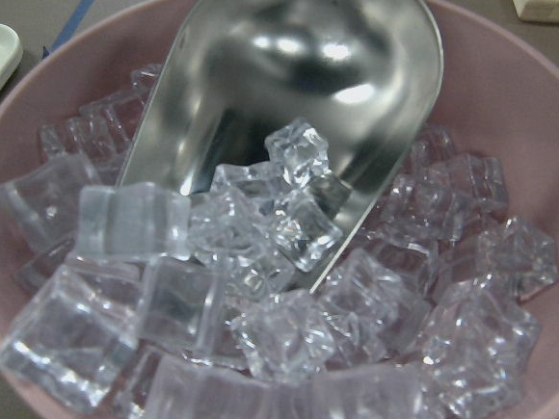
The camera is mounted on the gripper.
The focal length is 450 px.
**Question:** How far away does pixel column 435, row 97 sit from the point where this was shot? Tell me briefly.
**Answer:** Relative to the camera, pixel column 435, row 97 sits at a depth of 18.2 centimeters.

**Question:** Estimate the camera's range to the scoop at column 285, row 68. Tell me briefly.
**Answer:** In this image, the depth of the scoop at column 285, row 68 is roughly 20.4 centimeters.

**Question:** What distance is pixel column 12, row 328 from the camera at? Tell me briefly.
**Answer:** Pixel column 12, row 328 lies at roughly 12.4 centimeters from the camera.

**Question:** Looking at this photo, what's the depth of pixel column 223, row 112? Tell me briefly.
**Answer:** The camera sees pixel column 223, row 112 at a depth of 20.4 centimeters.

